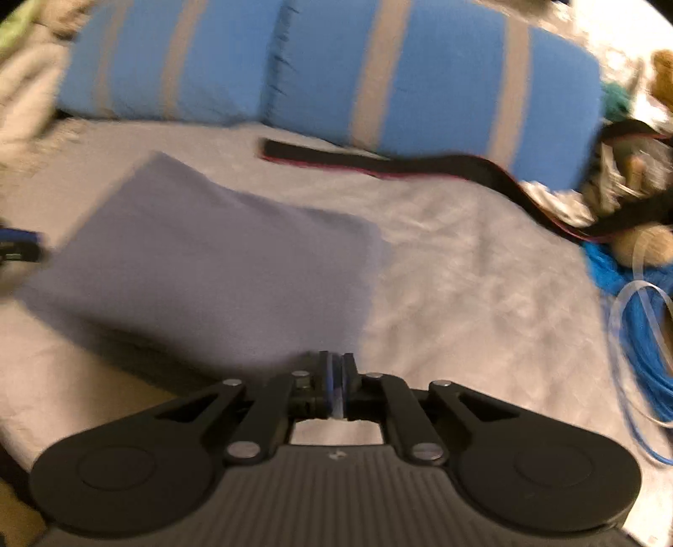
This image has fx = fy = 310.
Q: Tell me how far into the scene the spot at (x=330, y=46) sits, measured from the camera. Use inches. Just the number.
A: 15.5
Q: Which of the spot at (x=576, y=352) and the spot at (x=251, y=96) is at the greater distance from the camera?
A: spot at (x=251, y=96)
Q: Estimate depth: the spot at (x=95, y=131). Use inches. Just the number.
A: 19.0
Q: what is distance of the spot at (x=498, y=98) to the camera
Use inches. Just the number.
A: 14.7
